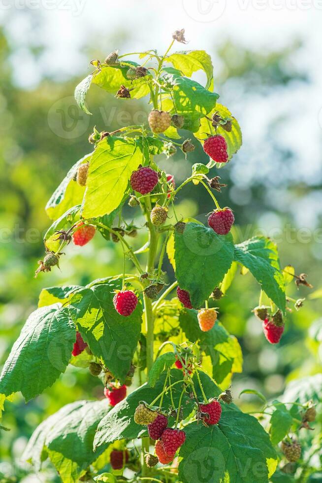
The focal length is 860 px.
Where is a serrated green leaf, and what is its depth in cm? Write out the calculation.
Location: (147, 394)
Opposite edges: (94, 439), (208, 378)
Apparent span = √((208 − 94)² + (439 − 378)²) = 129 px
Actual span ≈ 9.3 cm
Distance = focal length × actual span / apparent span = 860 × 9.3 / 129 = 62.0 cm
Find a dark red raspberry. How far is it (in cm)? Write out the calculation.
Location: (144, 180)
Opposite edges: (133, 189), (155, 171)
Apparent span = √((155 − 133)² + (189 − 171)²) = 28 px
Actual span ≈ 2.0 cm
Distance = focal length × actual span / apparent span = 860 × 2.0 / 28 = 61.4 cm
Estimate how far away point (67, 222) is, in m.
0.646
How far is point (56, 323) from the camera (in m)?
0.621
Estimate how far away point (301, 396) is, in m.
0.839
